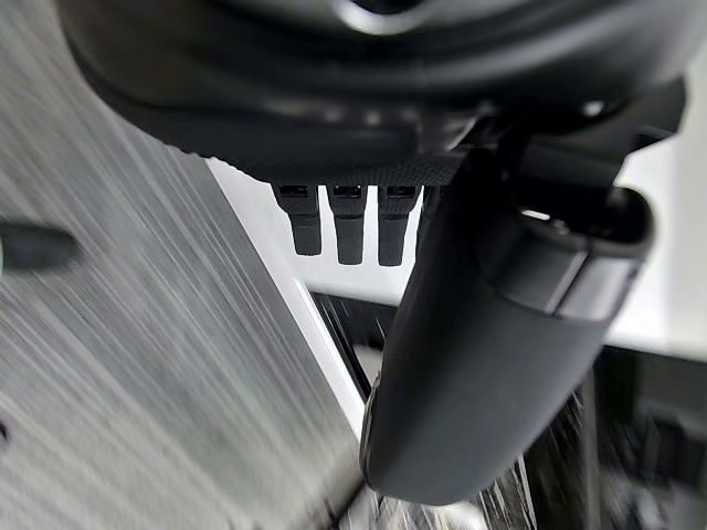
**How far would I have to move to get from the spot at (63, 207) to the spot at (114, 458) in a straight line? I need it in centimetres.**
approx 43.3 centimetres

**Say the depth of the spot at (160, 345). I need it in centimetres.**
I'd estimate 60.8 centimetres.

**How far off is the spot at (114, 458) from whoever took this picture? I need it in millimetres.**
That's 574 millimetres.

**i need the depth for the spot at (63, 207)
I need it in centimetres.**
Approximately 48.8 centimetres.

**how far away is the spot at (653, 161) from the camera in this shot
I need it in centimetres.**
I'd say 21.4 centimetres.

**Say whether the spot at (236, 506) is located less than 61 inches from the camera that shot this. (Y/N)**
Y

